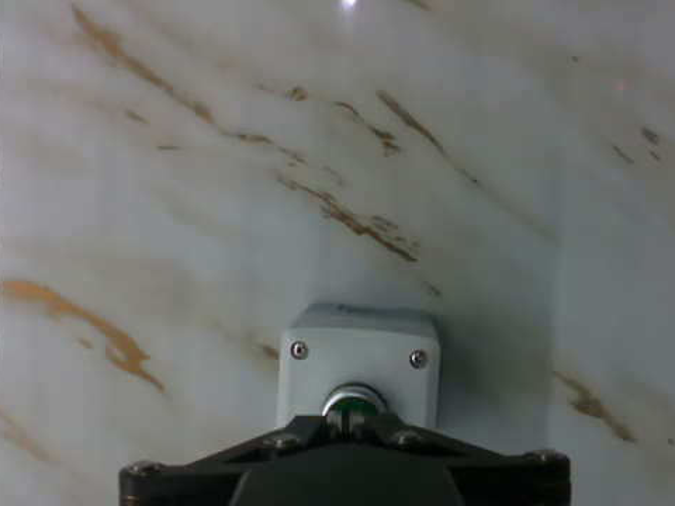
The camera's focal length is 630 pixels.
Which sits in front relative to the camera, point x=551, y=48 or the light grey square box near x=356, y=345? Answer: light grey square box near x=356, y=345
From where this photo was taken, how far away is the marble tabletop near x=156, y=183, in m? Answer: 0.344
depth from camera for point x=121, y=189
Report lengths in m. Answer: 0.346
How far is point x=121, y=451 from where the picture was taken, in m? Answer: 0.356
How far is point x=108, y=270 from me, looking through this camera, in m? Answer: 0.349
